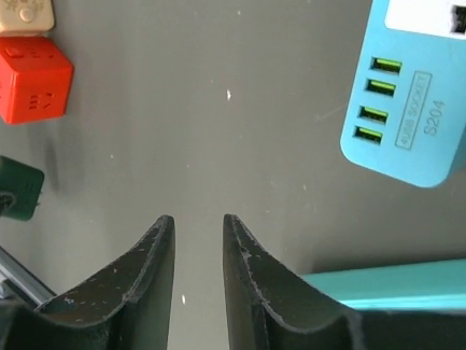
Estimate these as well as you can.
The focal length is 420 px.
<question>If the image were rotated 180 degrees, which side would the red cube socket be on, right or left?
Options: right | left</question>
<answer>right</answer>
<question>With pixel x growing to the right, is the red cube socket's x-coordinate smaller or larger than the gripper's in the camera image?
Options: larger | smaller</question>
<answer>smaller</answer>
